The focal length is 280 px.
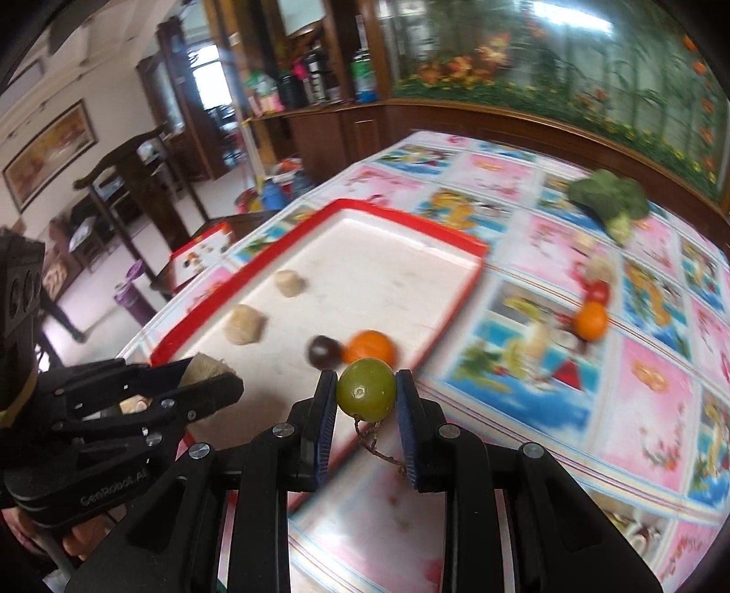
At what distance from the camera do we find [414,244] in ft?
0.971

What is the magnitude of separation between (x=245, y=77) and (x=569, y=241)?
2.061 meters

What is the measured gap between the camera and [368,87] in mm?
1094

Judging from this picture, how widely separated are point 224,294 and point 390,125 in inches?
53.02

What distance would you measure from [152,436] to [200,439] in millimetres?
131

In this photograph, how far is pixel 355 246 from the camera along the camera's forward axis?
0.310 m

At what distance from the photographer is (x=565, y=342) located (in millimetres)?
192

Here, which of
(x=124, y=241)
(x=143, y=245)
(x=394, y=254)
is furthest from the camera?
(x=143, y=245)

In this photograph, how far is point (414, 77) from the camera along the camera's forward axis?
3.308ft

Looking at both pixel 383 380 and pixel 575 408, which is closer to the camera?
pixel 383 380

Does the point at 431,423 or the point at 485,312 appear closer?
the point at 431,423

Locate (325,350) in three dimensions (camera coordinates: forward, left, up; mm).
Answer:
(200, 27, -33)

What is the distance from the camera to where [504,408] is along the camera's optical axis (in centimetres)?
17.1

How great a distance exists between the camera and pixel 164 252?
198.5 centimetres

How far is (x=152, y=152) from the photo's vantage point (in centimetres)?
230.8

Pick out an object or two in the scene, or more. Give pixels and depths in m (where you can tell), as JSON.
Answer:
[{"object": "green grape", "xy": [366, 395], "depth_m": 0.107}, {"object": "small red fruit", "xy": [600, 292], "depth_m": 0.186}, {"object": "patterned tablecloth", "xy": [638, 378]}]

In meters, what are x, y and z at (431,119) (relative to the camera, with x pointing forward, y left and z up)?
(1.073, -0.319, 0.859)

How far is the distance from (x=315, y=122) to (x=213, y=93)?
2.725m
